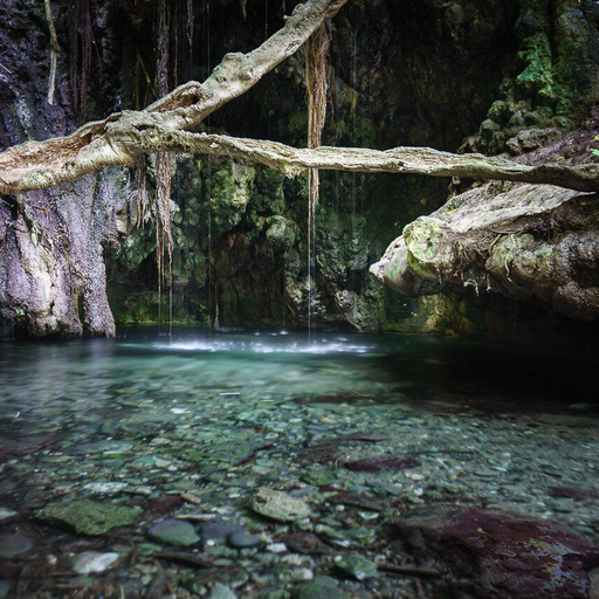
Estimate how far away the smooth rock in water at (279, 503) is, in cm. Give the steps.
Edges: (250, 498), (310, 514)
Physical size ≈ 32.0 cm
Apparent size = sqrt((310 - 250)^2 + (514 - 498)^2) = 62 px
Focal length ≈ 450 px
Depth = focal length * physical size / apparent size = 450 * 32.0 / 62 = 232.3 cm
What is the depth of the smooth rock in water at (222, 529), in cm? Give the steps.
Edges: (200, 529), (240, 529)
Physical size ≈ 18.9 cm
Apparent size = 240 - 200 = 40 px
Depth = focal length * physical size / apparent size = 450 * 18.9 / 40 = 212.6 cm
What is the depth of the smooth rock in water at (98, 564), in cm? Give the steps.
Edges: (73, 563), (117, 563)
Physical size ≈ 18.1 cm
Apparent size = 117 - 73 = 44 px
Depth = focal length * physical size / apparent size = 450 * 18.1 / 44 = 185.1 cm
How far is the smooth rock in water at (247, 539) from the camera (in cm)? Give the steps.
Edges: (227, 539), (261, 539)
Physical size ≈ 15.2 cm
Apparent size = 261 - 227 = 34 px
Depth = focal length * physical size / apparent size = 450 * 15.2 / 34 = 201.2 cm
